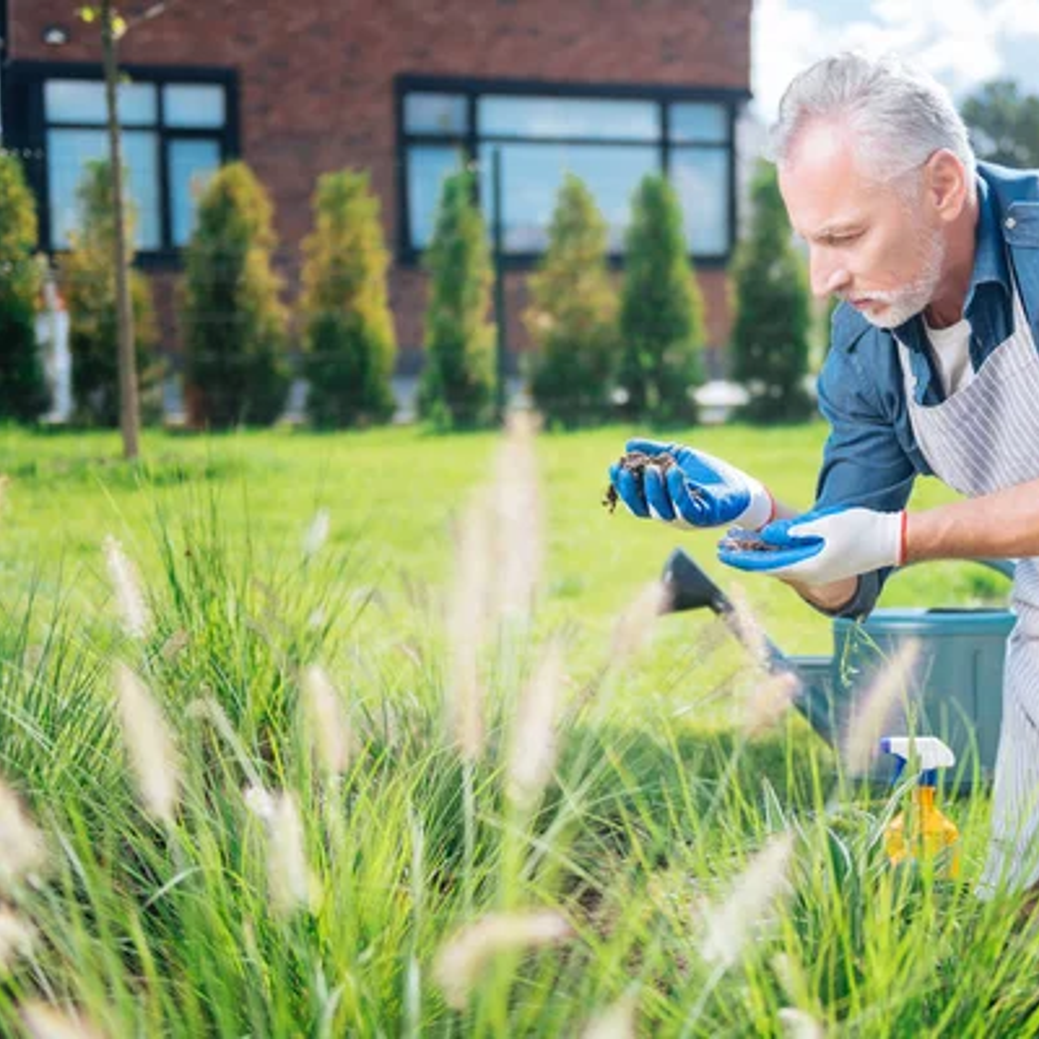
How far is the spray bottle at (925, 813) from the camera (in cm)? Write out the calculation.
Endpoints: (919, 735), (923, 858)
Physical size ≈ 14.5 cm
Size in the image = √((923 - 919)² + (858 - 735)²) = 123 px
Focal length ≈ 1890 px
Distance from the camera = focal length × physical size / size in the image = 1890 × 14.5 / 123 = 222.8 cm
